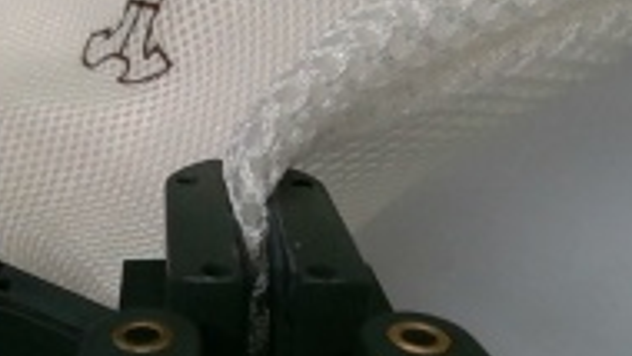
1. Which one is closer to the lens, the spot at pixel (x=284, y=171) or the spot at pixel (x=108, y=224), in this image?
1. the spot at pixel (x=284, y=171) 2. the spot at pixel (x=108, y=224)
1
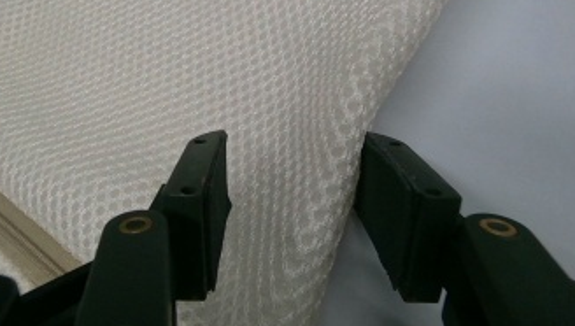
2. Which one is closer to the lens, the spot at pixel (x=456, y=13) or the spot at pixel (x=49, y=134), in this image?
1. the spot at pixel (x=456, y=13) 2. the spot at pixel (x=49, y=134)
1
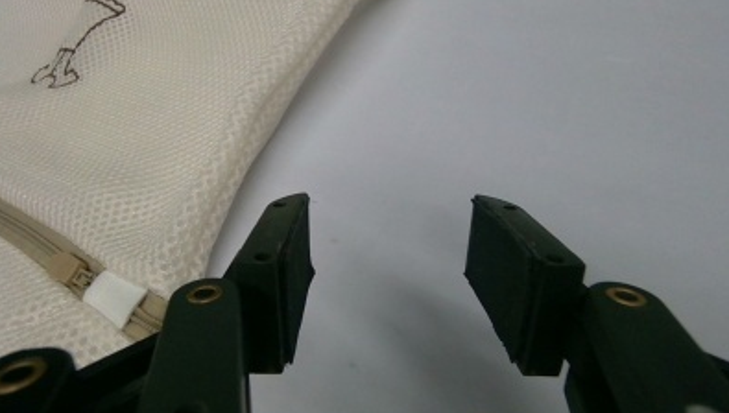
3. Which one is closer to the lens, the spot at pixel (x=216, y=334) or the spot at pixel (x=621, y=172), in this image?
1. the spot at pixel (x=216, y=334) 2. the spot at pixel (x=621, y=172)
1
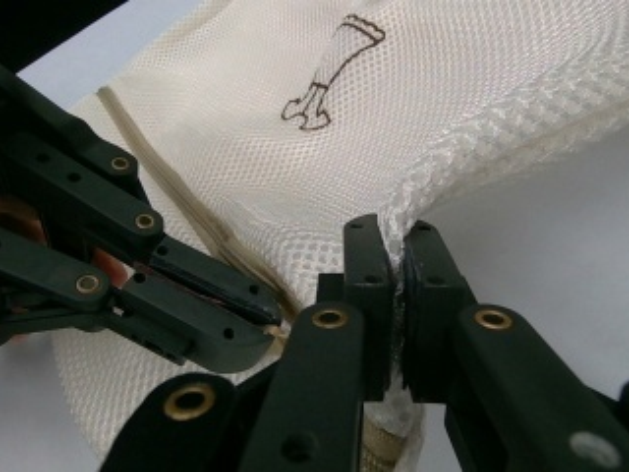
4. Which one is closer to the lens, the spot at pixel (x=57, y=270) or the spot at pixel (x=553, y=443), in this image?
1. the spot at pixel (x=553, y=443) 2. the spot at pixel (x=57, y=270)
1
